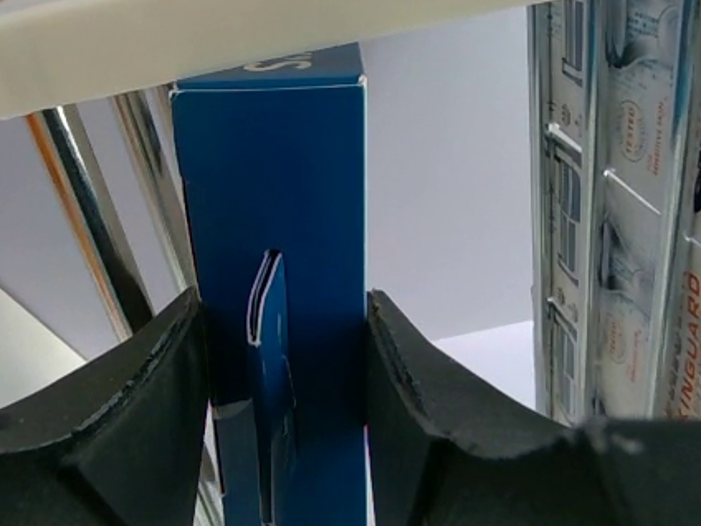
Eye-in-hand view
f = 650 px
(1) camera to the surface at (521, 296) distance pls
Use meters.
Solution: Roughly 0.664 m from the viewpoint.
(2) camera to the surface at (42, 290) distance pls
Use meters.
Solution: Roughly 0.475 m from the viewpoint.
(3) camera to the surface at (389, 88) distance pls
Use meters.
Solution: Roughly 0.380 m from the viewpoint.
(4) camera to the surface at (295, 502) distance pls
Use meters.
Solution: Roughly 0.146 m from the viewpoint.
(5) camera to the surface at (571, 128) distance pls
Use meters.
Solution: Roughly 0.292 m from the viewpoint.
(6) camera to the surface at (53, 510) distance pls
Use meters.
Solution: Roughly 0.058 m from the viewpoint.
